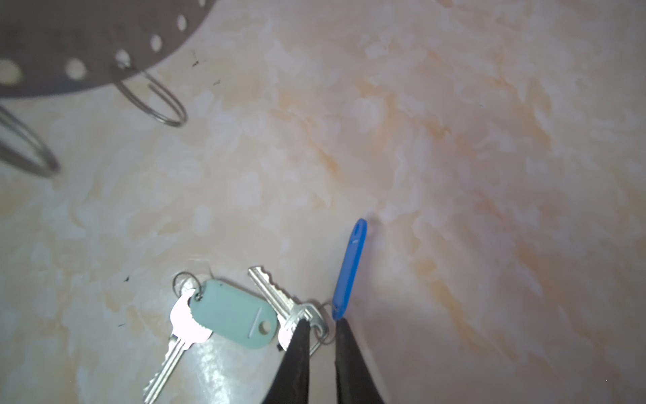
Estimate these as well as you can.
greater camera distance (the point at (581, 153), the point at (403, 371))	the point at (581, 153)
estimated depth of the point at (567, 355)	4.3 inches
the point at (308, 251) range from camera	5.1 inches
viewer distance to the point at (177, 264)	5.2 inches
